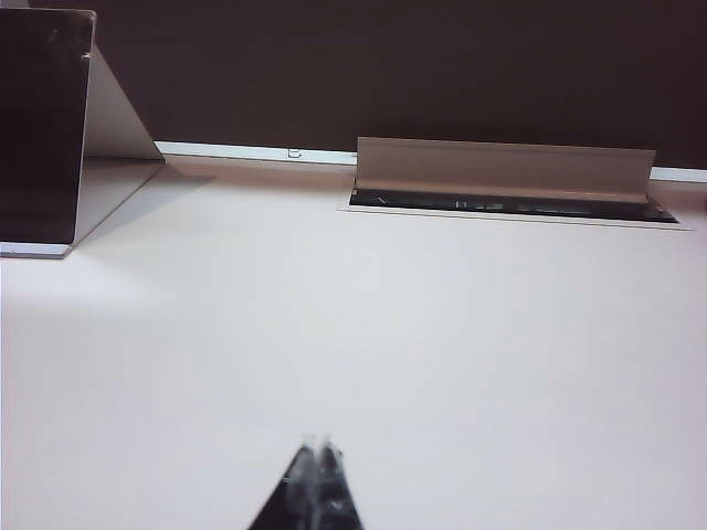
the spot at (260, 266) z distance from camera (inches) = 17.8
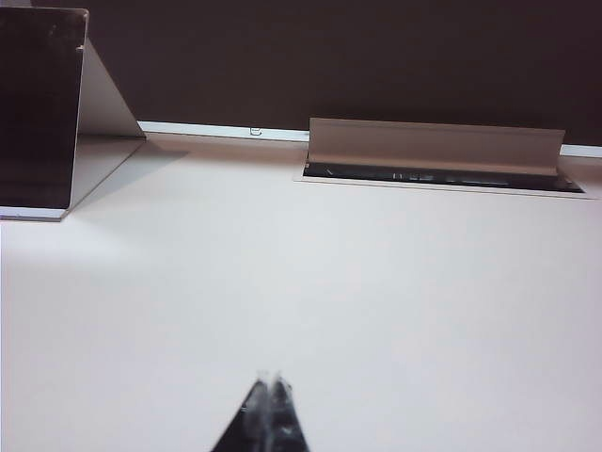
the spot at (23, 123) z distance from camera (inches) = 18.7
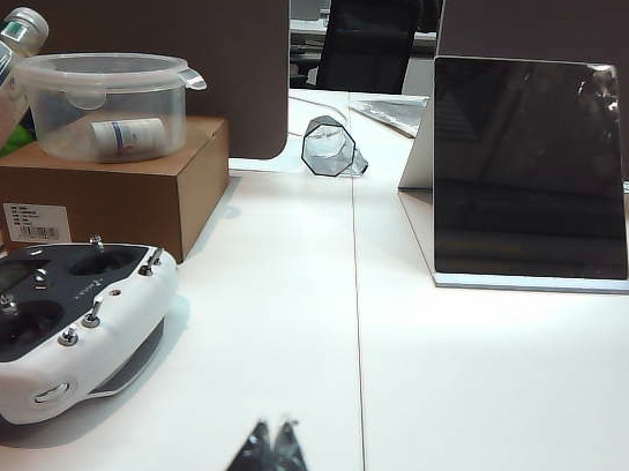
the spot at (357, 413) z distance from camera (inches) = 13.3
